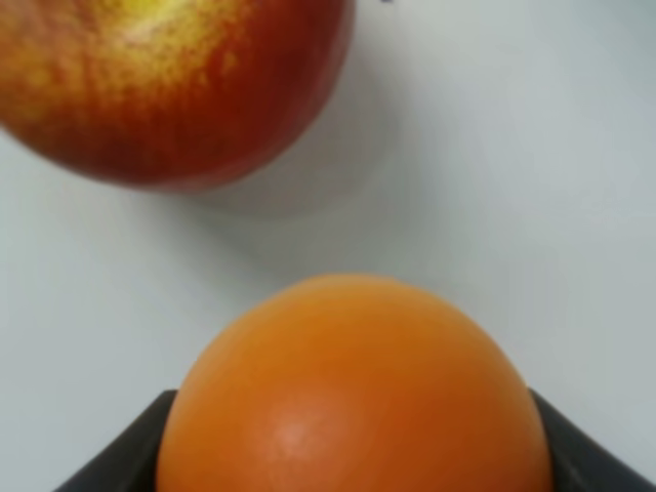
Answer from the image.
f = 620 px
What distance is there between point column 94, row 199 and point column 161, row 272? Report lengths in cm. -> ~2.9 cm.
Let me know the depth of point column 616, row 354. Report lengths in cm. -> ~21.0 cm.
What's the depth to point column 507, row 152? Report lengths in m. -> ~0.191 m.
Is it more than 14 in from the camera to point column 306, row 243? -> No.
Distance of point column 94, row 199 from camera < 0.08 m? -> No.
